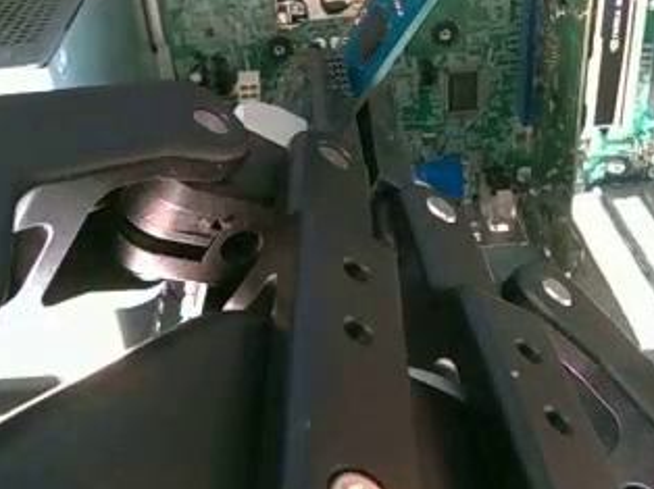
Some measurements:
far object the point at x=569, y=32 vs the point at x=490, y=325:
the point at x=569, y=32
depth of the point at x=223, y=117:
12.0 centimetres
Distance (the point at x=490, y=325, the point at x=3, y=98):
6.5 centimetres
